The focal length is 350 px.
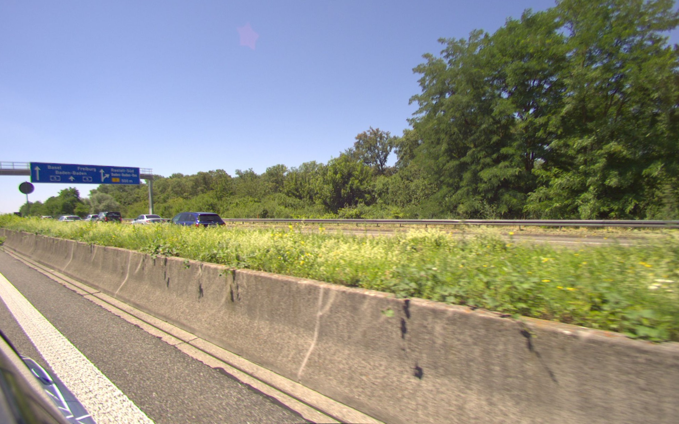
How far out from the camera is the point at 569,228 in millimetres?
19370

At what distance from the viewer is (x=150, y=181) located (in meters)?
58.9

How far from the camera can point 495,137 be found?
22968 millimetres

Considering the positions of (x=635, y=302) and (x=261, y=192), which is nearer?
(x=635, y=302)

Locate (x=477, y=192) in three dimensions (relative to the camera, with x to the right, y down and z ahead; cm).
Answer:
(993, -124, 2438)

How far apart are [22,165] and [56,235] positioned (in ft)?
163

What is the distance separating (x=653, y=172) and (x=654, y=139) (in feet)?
8.08

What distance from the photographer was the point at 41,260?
11183mm

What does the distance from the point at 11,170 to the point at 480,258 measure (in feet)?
205

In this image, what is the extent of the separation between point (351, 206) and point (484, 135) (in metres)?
14.0

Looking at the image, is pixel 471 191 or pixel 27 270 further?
pixel 471 191

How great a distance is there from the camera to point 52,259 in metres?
10.3

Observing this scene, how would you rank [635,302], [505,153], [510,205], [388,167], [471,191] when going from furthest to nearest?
[388,167]
[505,153]
[471,191]
[510,205]
[635,302]

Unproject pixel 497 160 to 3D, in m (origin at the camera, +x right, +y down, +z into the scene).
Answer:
(11.49, -3.41, 24.83)

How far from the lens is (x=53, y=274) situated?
363 inches

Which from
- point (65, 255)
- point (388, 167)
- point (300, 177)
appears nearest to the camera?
point (65, 255)

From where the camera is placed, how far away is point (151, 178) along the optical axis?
5896cm

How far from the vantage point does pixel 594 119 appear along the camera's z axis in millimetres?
22442

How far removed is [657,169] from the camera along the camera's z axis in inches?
704

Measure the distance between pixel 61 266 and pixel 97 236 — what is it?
64.8 inches

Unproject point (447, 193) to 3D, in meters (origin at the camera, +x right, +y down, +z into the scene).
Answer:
(7.84, -1.19, 24.46)

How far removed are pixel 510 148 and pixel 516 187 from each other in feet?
9.50

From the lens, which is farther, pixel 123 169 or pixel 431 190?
pixel 123 169
